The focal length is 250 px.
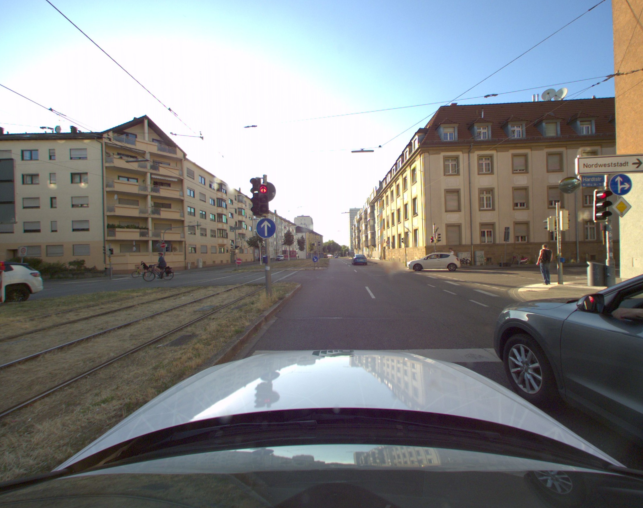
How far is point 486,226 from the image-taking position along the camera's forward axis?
24.5 m

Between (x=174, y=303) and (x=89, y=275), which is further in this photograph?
(x=89, y=275)

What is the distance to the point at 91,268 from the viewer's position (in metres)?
30.6

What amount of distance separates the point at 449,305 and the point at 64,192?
41775mm

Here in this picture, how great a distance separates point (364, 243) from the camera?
6361cm

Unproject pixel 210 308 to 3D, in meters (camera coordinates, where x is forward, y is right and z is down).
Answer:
(7.21, -3.07, 1.49)

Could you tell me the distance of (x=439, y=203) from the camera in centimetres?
2450

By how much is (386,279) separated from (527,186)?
2080 centimetres

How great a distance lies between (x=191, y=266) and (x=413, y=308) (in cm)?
3770

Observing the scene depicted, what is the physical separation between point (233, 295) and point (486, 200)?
25.4 m

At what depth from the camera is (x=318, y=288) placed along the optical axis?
10967 millimetres

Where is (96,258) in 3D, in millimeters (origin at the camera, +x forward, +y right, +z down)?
(30585, -26036, 526)

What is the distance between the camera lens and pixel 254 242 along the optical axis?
37403 millimetres

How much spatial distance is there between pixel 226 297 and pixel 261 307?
10.9 feet

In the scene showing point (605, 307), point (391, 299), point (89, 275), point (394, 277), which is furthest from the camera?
point (89, 275)

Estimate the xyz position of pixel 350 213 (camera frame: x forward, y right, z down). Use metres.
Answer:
(42.45, 4.93, -6.76)

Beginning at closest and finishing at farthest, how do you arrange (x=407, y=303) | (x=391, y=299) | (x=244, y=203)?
1. (x=407, y=303)
2. (x=391, y=299)
3. (x=244, y=203)

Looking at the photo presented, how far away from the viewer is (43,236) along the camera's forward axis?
101 feet

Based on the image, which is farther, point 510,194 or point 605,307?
point 510,194

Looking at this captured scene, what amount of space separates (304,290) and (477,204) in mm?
22072

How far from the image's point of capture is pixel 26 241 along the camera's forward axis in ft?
101

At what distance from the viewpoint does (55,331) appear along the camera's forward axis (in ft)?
18.1

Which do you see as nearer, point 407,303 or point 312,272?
point 407,303
